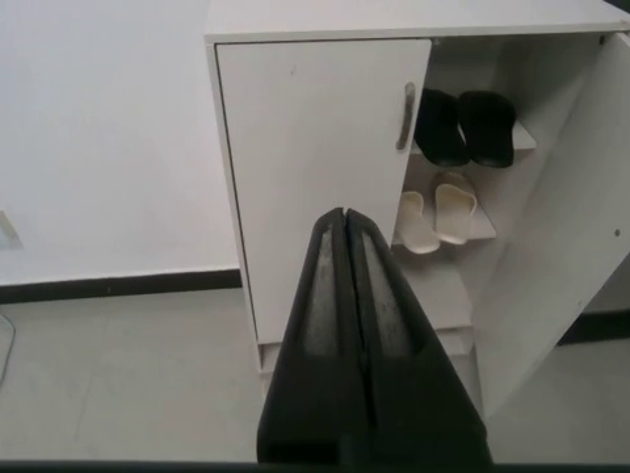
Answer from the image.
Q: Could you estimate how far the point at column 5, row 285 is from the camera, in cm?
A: 119.0 cm
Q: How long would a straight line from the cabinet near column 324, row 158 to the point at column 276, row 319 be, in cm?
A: 42.9 cm
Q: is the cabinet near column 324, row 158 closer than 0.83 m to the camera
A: Yes
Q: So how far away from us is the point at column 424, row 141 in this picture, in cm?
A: 76.5 cm
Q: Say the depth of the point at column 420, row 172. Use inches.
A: 42.3 in
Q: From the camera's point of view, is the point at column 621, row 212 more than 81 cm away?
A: No
